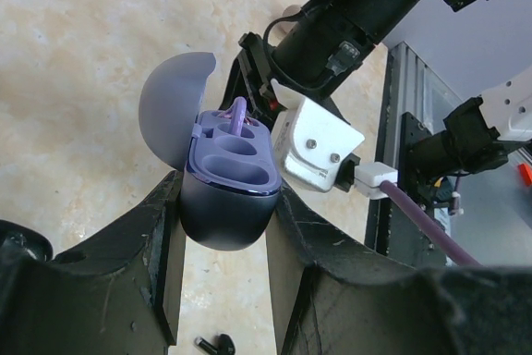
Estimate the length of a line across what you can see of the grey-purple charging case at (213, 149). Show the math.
Actual size ≈ 3.5 cm
Edges: (174, 168), (265, 126)
Apparent size = √((265 − 174)² + (168 − 126)²) = 100 px
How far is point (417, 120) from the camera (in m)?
0.676
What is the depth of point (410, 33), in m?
0.805
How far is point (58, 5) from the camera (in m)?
0.371
